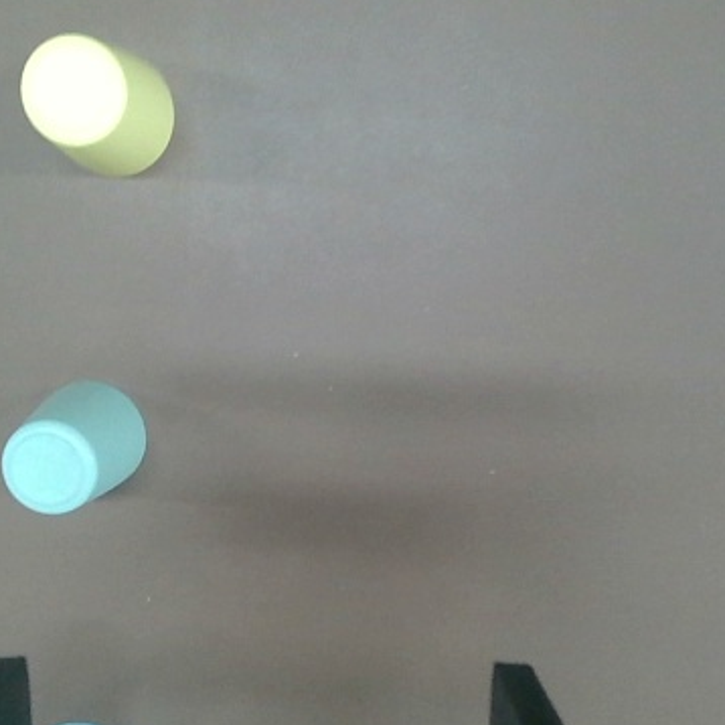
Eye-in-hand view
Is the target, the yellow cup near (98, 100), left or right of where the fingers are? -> I'd say left.
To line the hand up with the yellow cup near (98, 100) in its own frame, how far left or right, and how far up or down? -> Move 10.4 cm left and 18.6 cm up.
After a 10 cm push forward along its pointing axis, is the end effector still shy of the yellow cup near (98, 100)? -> Yes
